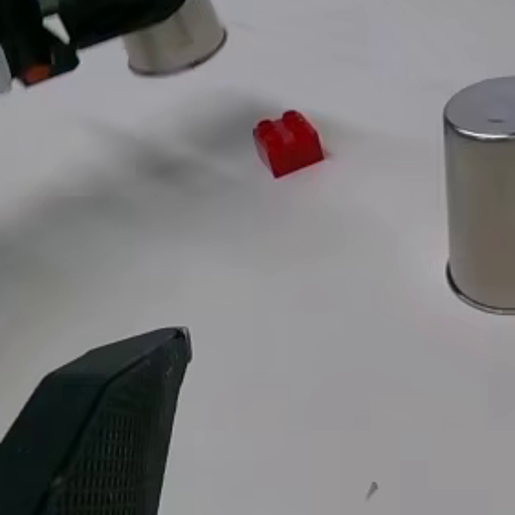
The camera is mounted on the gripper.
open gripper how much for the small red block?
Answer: about 3 centimetres
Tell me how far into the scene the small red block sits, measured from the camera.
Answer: about 40 centimetres
